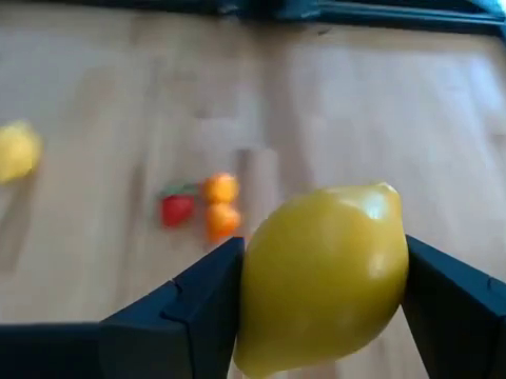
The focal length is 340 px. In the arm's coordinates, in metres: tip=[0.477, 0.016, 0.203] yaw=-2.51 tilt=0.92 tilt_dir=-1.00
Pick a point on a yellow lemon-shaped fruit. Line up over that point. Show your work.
Yellow lemon-shaped fruit: at (322, 276)
Going straight down, the gripper lands at: (324, 246)
Gap right in the image ~ -0.006 m
Gap up in the image ~ -0.018 m
Image right, in the arm's axes = (cos(yaw), sin(yaw)) = (cos(-2.51), sin(-2.51)) = (-0.807, -0.590)
Image up, in the arm's axes = (-sin(yaw), cos(yaw)) = (0.590, -0.807)
Move = gap right * image right + gap up * image up = -0.006 * (-0.807, -0.590) + (-0.018) * (0.590, -0.807) = (-0.006, 0.018) m
Goal = tip + move = (0.477, 0.016) + (-0.006, 0.018) = (0.471, 0.034) m
Length of the move = sqrt((-0.006)**2 + 0.018**2) = 0.019 m
Lined up before the move (within 0.02 m)? 0.019 < 0.02, so yes
